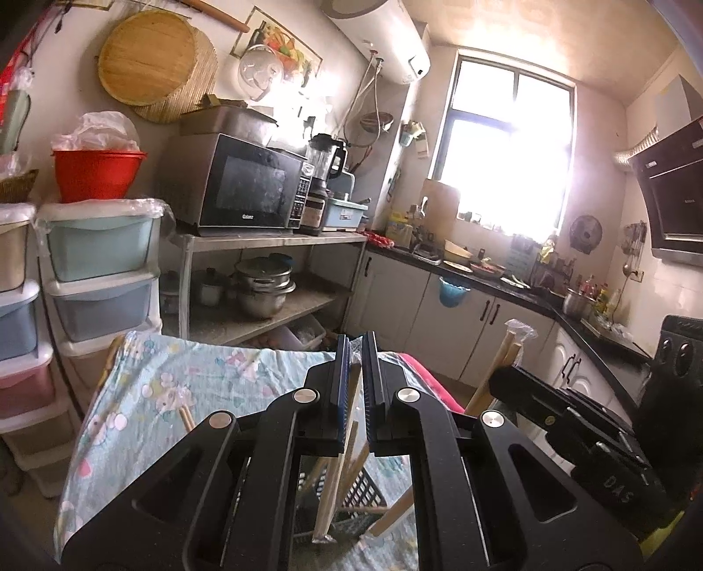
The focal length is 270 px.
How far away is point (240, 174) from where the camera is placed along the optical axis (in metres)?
0.679

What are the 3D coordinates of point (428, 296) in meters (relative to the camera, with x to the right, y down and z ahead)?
(0.446, 0.094, 1.508)

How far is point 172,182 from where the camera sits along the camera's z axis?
2.147 feet

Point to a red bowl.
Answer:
(98, 174)

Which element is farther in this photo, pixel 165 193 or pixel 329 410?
pixel 165 193

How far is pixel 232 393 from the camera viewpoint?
449mm

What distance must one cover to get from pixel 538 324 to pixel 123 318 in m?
1.800

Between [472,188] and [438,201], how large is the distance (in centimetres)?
31.3

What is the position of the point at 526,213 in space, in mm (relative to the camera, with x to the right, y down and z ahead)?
(1333, -506, 1705)

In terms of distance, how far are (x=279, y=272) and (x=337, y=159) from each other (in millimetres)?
553

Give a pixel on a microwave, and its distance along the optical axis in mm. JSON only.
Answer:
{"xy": [244, 187], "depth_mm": 714}

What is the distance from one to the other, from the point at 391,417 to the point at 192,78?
1.082 metres

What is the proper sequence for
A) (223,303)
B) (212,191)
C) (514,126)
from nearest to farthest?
(212,191)
(223,303)
(514,126)

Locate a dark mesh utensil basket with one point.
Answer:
(360, 492)

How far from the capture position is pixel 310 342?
126.1cm

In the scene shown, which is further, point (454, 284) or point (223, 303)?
point (454, 284)

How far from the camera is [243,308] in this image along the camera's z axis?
99.9 centimetres

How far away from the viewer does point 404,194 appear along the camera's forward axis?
6.522 ft

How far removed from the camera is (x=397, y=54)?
3.911ft

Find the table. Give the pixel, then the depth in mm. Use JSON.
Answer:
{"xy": [145, 395], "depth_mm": 348}

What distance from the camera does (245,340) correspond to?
97.5 centimetres
